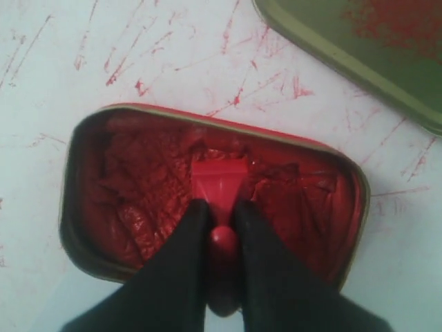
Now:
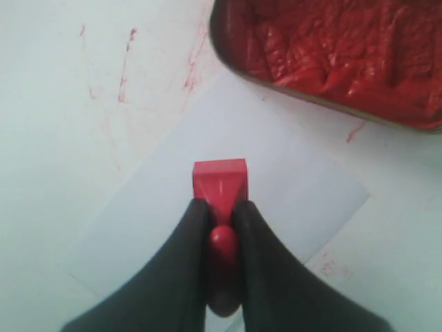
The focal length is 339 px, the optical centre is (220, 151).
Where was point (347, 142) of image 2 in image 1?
hidden
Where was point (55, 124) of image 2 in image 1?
out of view
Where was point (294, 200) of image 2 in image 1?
out of view
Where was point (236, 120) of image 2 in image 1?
hidden
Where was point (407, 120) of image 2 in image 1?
hidden
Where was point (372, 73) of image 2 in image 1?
hidden
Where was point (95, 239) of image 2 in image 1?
out of view
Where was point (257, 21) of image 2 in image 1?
[120, 205]
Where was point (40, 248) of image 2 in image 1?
out of view
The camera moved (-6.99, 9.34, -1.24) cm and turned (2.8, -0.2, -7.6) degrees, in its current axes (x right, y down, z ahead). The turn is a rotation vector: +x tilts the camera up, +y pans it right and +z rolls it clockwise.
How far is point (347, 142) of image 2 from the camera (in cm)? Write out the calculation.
Same point in image 1: hidden, so can't triangulate
Depth ≈ 19.0 cm
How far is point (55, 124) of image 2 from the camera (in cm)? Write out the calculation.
Same point in image 1: out of view, so can't triangulate
Depth ≈ 19.7 cm
